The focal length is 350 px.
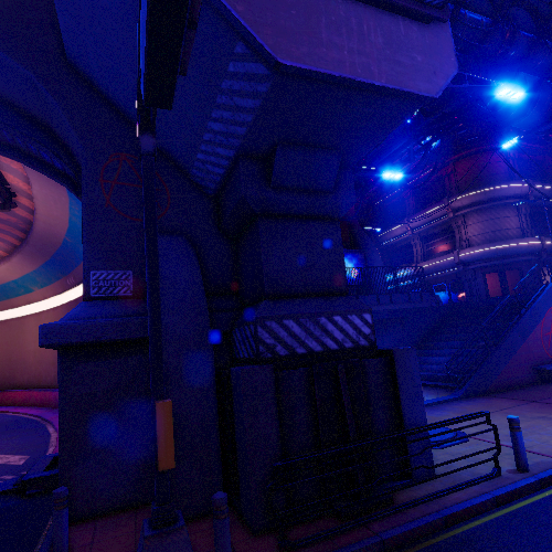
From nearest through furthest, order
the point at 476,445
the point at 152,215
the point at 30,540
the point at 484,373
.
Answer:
the point at 152,215 < the point at 30,540 < the point at 476,445 < the point at 484,373

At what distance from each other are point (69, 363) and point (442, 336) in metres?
19.9

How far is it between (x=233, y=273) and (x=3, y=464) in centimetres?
1118

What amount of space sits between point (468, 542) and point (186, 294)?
664 centimetres

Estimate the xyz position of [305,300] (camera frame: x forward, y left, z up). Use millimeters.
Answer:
(7862, -654, -563)

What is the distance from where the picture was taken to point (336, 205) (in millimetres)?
8574

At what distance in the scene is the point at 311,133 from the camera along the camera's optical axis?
285 inches

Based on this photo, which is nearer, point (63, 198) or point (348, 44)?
point (348, 44)

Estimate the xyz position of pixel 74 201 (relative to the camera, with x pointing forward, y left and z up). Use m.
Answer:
(15.78, 8.90, 3.27)

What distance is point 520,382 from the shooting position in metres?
15.9

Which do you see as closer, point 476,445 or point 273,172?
point 273,172

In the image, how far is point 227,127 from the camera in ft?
23.6

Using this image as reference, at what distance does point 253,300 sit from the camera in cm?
839

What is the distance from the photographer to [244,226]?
8.74 m

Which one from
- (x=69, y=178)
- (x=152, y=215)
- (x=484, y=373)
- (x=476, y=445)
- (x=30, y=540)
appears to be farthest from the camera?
(x=484, y=373)

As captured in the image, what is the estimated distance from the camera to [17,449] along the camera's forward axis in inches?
567

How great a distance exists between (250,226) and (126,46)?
4.38 meters

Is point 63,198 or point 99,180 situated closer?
point 99,180

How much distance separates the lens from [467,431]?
33.1 feet

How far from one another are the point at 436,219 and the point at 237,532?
3138 centimetres

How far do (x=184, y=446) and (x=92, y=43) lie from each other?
345 inches

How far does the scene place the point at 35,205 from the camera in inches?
692

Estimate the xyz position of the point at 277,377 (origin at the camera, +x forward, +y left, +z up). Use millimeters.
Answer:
(6587, -33, -1902)
